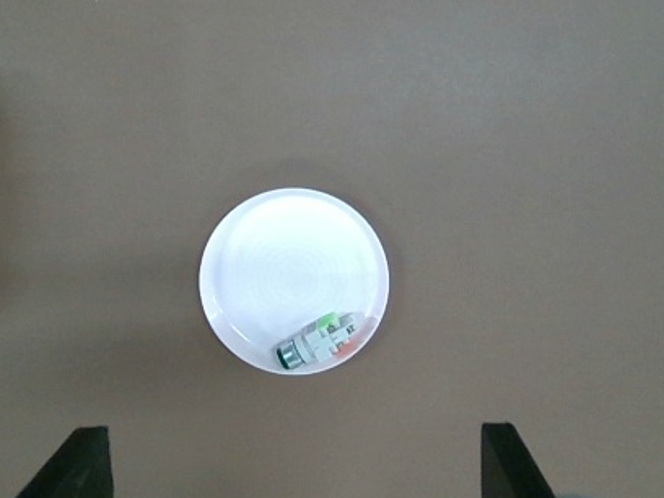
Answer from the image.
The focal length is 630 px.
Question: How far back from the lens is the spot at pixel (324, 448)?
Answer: 25.9 inches.

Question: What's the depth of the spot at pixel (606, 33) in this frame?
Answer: 23.3 inches.

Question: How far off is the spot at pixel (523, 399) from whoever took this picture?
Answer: 25.5 inches.

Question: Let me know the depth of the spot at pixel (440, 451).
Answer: 25.9 inches.

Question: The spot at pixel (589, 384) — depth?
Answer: 25.4 inches.

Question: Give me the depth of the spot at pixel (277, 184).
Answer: 24.3 inches.

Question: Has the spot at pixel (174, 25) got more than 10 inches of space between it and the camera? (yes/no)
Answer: Yes.

